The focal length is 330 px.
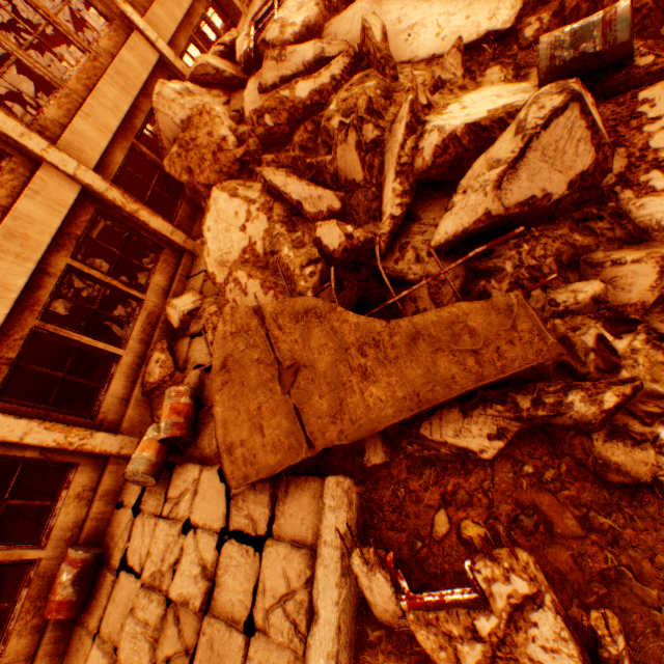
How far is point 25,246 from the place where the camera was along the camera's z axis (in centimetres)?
598

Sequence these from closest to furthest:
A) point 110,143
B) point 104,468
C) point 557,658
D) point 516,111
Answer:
point 557,658 < point 516,111 < point 104,468 < point 110,143

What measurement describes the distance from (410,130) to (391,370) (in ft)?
9.70

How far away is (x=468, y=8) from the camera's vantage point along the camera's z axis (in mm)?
5633

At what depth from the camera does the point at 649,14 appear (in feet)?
13.4

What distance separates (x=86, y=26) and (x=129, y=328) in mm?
20349

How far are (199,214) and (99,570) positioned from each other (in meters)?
8.19

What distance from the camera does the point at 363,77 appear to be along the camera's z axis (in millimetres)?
5625

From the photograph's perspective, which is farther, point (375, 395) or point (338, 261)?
point (338, 261)

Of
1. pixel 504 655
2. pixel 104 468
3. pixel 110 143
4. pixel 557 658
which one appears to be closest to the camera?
pixel 557 658

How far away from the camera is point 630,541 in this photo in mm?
2670

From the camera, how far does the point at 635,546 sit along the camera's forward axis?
245 cm

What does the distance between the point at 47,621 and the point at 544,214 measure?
9.37m

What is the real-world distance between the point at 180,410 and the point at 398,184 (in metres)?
4.87

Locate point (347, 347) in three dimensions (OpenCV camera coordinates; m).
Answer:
(0.15, 0.15, 3.42)

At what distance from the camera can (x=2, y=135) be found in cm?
602

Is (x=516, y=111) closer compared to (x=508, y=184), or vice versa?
(x=508, y=184)

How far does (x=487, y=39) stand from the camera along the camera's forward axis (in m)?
5.45

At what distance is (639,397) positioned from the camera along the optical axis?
282 cm

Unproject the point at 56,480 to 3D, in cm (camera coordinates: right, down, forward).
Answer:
(-636, 344, 766)

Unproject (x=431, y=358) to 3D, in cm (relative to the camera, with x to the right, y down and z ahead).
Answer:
(90, 24, 301)

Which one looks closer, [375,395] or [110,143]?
[375,395]

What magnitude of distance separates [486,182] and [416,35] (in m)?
4.93
